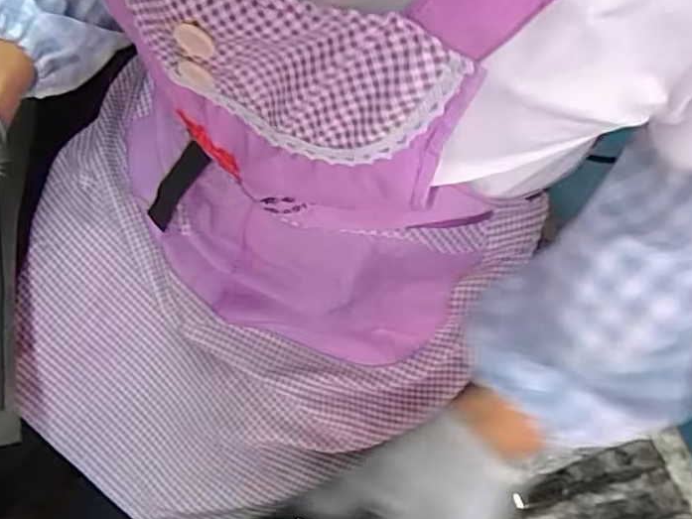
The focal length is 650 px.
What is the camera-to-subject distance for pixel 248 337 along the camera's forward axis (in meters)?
0.523

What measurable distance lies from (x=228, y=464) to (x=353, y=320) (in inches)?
6.68

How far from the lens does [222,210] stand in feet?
1.510

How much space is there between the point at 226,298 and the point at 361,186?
9.25 inches

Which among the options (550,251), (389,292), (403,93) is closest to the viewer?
(403,93)

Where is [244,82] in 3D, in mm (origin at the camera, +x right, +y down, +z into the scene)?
(-49, -83, 297)

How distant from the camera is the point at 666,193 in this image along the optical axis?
41.1 centimetres

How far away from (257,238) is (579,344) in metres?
0.212

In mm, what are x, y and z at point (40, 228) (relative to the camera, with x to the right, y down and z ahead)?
(-272, -27, 531)

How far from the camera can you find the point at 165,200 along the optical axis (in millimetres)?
463

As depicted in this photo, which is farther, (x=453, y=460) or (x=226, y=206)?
(x=226, y=206)

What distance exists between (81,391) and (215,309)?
0.480 ft

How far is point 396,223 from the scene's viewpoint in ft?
1.409

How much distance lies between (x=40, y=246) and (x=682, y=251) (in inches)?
18.34

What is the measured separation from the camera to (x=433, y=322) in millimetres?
529

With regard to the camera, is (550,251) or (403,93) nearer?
(403,93)

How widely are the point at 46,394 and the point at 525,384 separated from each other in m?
0.383

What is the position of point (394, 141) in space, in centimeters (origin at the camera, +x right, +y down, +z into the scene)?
(1.8, -5.0, 27.6)

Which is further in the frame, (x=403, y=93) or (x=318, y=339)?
(x=318, y=339)

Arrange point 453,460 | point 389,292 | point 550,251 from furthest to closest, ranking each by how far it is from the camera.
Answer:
point 389,292 → point 550,251 → point 453,460

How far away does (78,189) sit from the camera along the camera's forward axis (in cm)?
54.4

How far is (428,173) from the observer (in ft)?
0.925

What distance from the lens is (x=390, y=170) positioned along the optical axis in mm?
289
